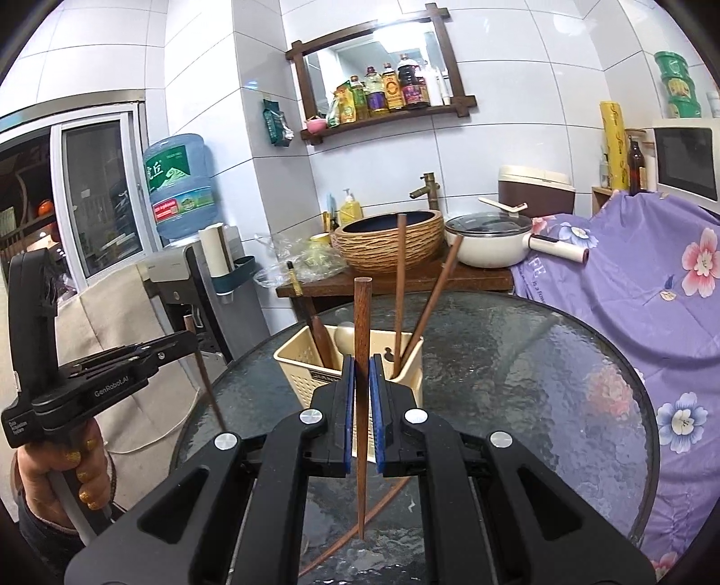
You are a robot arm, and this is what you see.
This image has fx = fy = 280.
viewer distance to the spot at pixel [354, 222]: 1086 mm
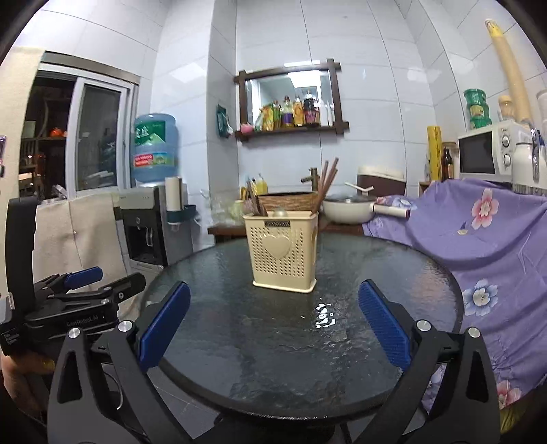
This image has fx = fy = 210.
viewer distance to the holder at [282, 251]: 409 mm
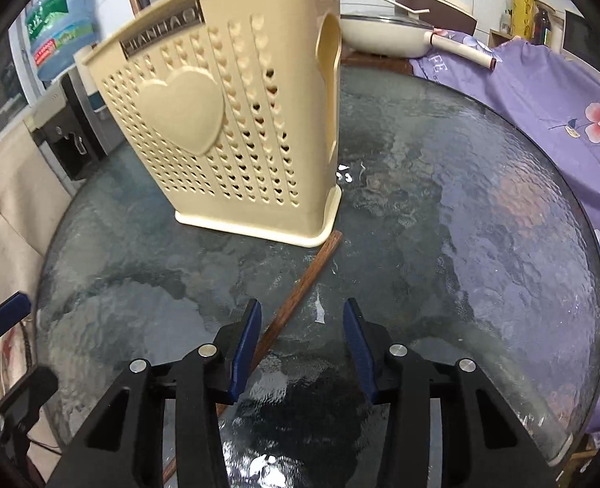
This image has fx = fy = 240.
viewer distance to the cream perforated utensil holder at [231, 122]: 95 mm
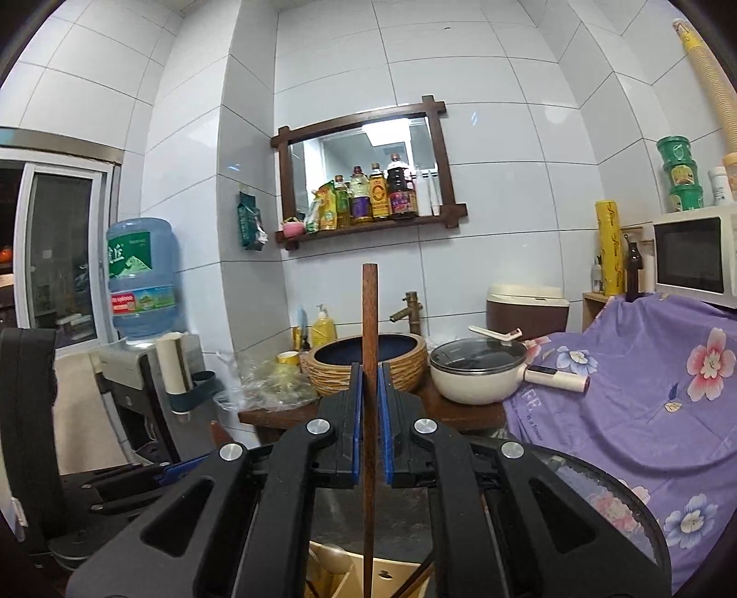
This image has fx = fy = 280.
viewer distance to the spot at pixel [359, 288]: 1150 mm
